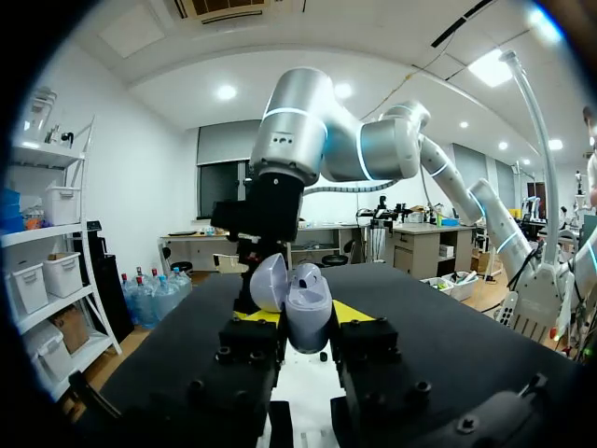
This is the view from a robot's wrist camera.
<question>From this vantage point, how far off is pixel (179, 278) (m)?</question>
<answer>It's roughly 1.505m from the lens.</answer>
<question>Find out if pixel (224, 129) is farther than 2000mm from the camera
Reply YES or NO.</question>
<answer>YES</answer>
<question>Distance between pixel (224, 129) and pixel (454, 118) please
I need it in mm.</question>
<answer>It comes to 3775mm.</answer>
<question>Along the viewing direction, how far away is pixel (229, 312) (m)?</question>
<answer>It's roughly 0.389m from the lens.</answer>
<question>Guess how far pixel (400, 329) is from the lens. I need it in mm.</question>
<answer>Somewhere near 292mm.</answer>
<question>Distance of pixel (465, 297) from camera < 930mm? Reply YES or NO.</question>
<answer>NO</answer>
